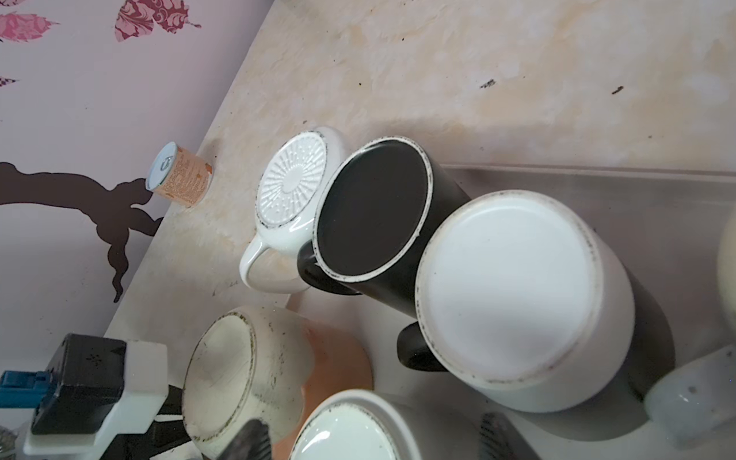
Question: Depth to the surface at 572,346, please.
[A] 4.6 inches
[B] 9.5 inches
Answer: [A]

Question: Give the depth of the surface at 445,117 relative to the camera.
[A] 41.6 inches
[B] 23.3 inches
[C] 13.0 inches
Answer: [C]

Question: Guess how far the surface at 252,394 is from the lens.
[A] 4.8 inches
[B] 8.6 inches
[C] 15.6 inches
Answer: [B]

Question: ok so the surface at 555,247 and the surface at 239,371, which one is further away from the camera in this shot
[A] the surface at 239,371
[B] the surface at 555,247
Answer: [A]

